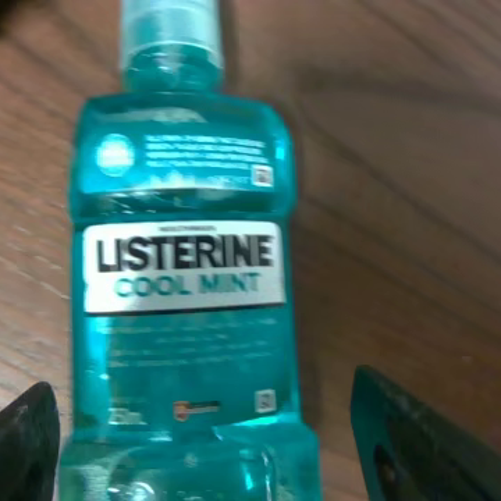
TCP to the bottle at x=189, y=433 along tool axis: 1 centimeter.
